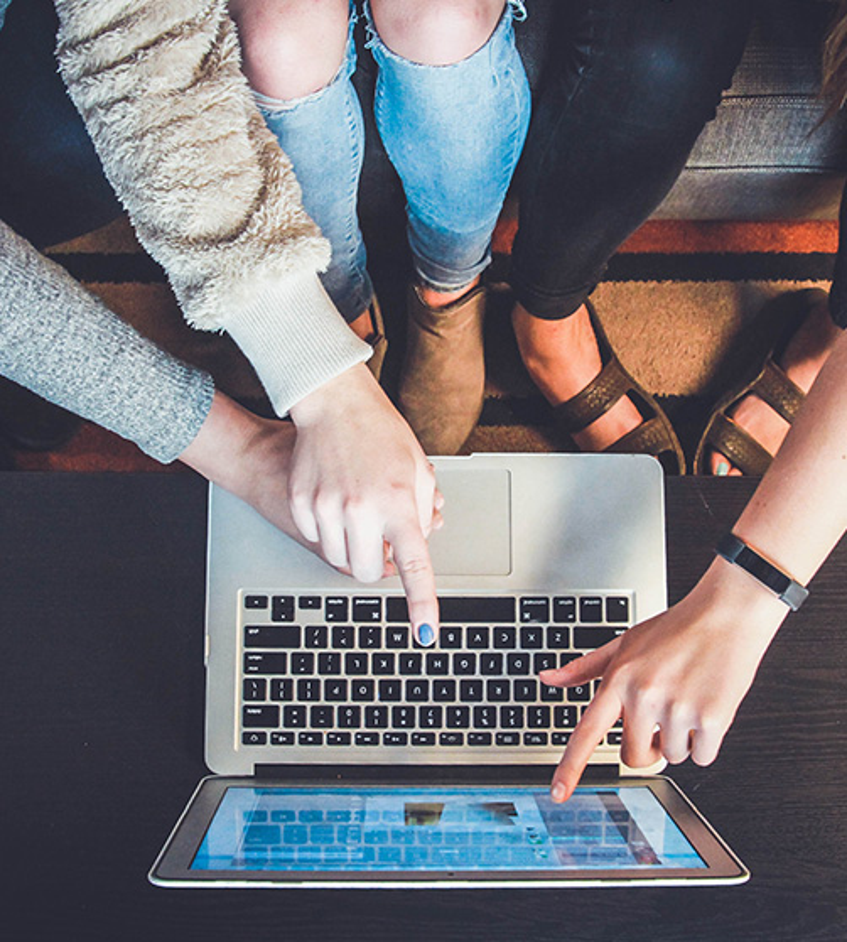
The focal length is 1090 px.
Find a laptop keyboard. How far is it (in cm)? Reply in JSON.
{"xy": [415, 682], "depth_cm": 75.5}
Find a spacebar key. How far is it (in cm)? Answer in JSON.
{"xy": [461, 610], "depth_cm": 76.2}
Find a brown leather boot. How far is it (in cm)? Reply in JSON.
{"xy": [444, 370], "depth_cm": 108.9}
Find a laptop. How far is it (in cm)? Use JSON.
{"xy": [439, 713], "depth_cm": 75.6}
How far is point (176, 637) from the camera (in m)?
0.767
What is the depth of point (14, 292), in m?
0.706
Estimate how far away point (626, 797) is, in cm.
73.6
